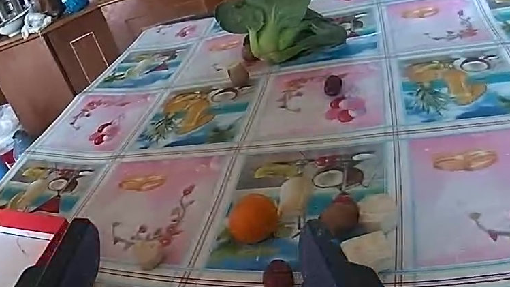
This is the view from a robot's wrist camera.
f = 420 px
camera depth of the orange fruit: 26.5 centimeters.
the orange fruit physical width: 3.5 centimeters.
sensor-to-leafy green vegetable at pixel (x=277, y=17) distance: 47.1 centimeters.
